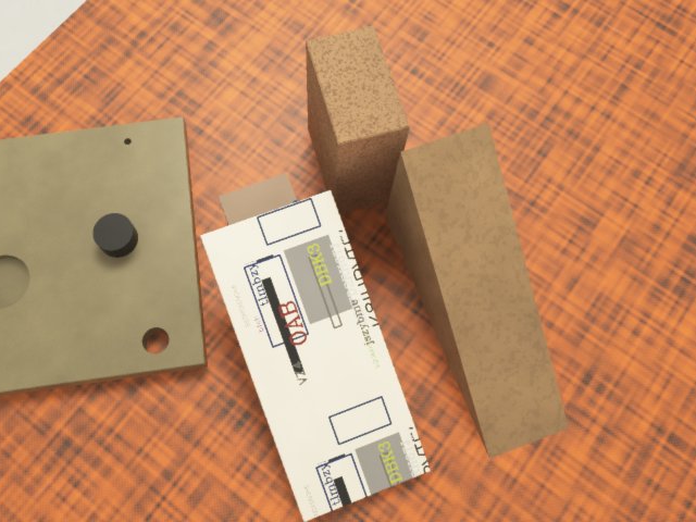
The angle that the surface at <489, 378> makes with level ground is 29°.
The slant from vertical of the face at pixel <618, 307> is 90°.
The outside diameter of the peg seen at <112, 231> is 2.6 centimeters.
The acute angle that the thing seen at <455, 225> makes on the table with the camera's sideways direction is 69°.
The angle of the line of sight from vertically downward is 19°.
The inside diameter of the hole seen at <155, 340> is 1.7 centimeters.
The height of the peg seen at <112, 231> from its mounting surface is 1.4 centimeters.
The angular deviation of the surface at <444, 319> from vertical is 1°.
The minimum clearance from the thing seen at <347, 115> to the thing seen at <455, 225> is 0.8 centimeters.
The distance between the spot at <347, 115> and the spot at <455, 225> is 8.8 centimeters.
